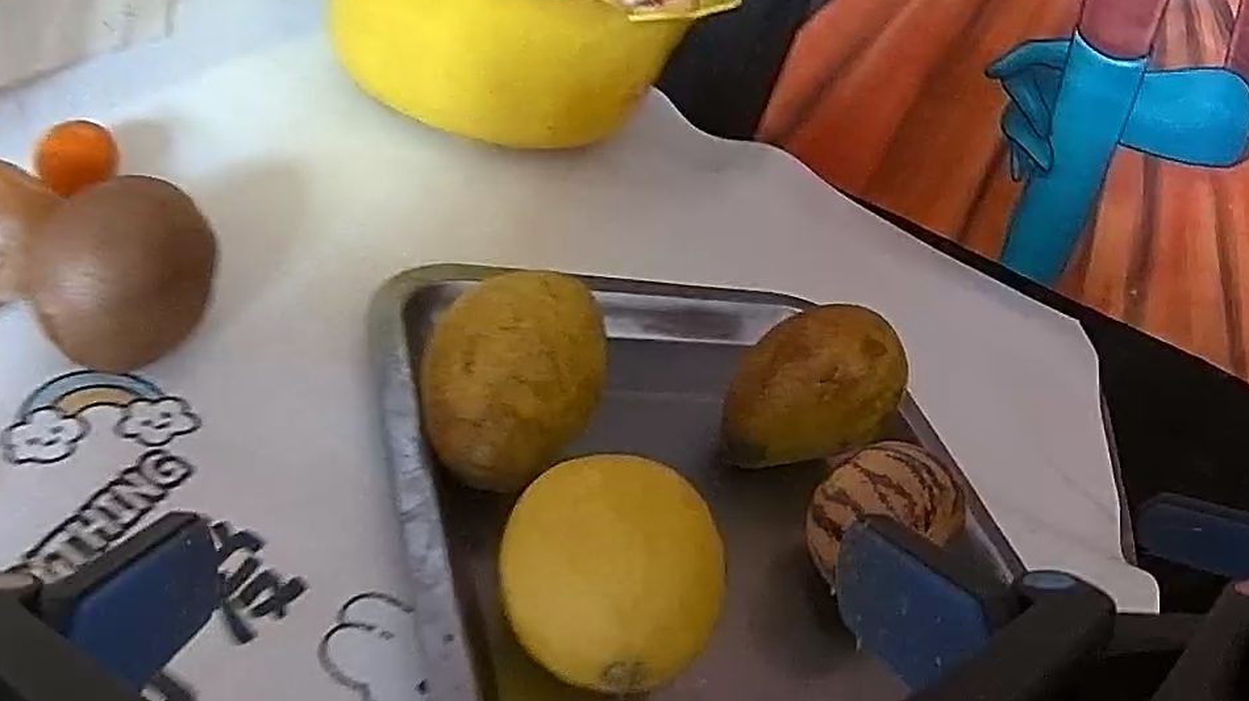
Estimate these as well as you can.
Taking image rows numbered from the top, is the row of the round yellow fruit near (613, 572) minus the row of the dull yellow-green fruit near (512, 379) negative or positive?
positive
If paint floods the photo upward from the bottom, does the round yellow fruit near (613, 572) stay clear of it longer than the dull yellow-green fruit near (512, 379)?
no
